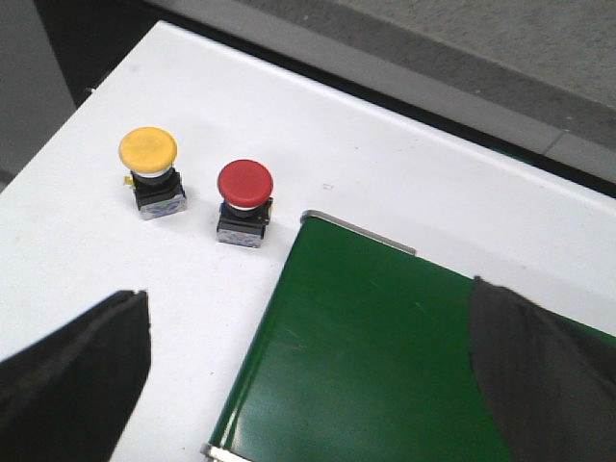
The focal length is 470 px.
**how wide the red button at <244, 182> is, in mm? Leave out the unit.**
37

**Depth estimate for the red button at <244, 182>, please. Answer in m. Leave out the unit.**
0.320

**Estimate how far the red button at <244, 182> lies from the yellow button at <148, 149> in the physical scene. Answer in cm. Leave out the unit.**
6.9

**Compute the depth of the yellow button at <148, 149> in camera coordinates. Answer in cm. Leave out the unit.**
32.0

